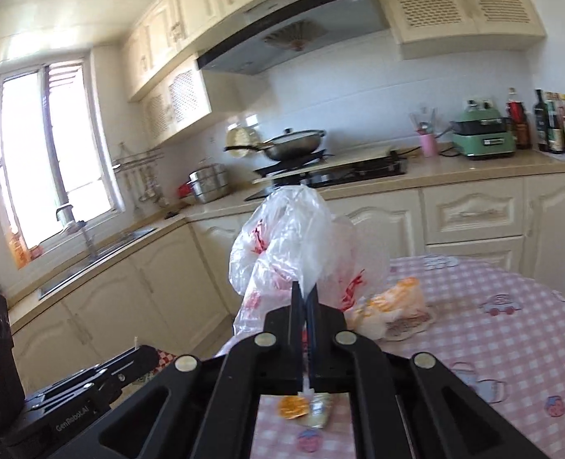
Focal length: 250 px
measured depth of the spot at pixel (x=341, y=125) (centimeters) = 135.0
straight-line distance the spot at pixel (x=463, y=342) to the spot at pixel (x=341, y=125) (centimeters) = 134.0
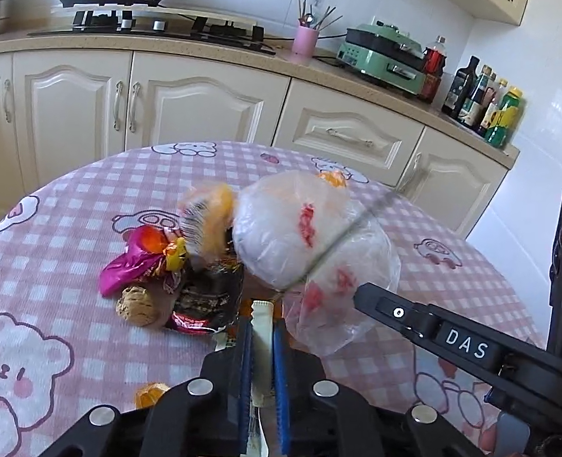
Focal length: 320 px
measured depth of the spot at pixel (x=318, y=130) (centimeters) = 83.1
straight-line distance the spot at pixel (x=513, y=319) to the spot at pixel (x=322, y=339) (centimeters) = 26.4
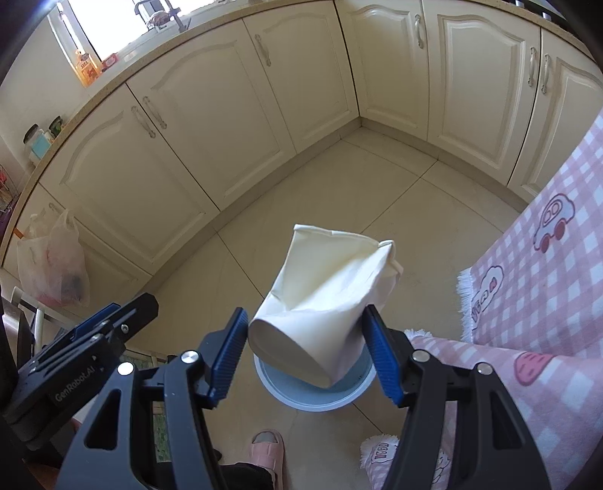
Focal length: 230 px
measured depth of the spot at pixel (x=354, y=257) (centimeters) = 13.7
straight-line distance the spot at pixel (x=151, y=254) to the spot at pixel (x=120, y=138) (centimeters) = 50.3
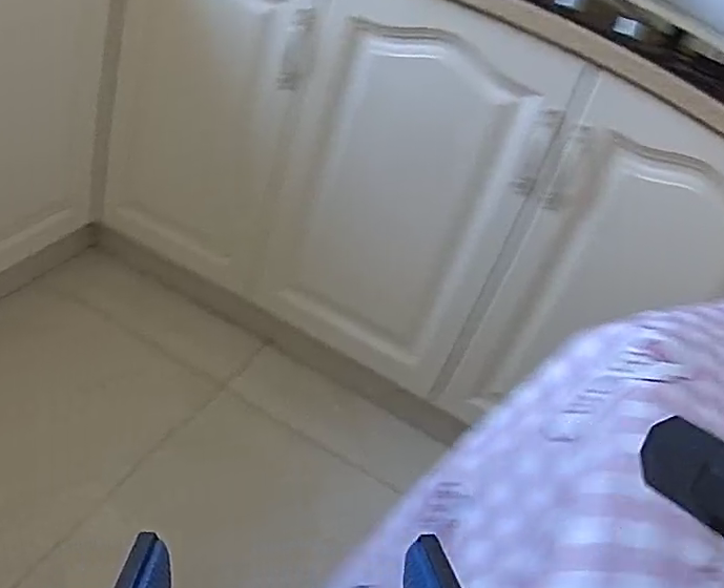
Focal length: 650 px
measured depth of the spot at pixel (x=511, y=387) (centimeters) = 111.3
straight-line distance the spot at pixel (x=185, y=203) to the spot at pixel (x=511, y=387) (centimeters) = 70.5
